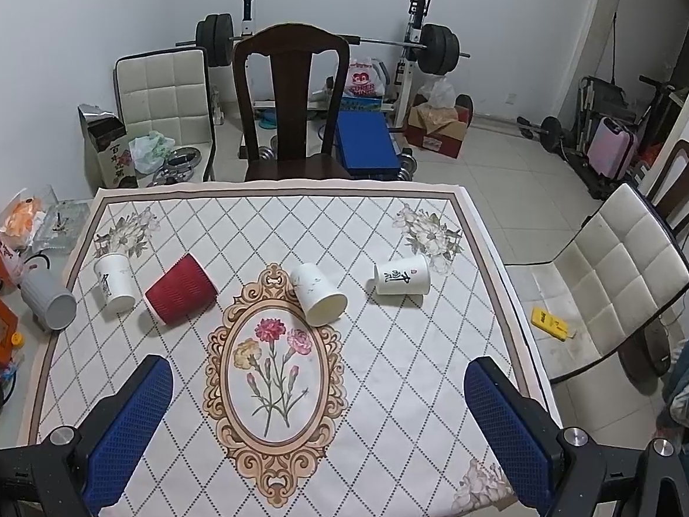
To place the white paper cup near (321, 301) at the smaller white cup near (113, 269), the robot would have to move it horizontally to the left in the image.
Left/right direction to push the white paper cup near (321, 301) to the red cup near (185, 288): left.
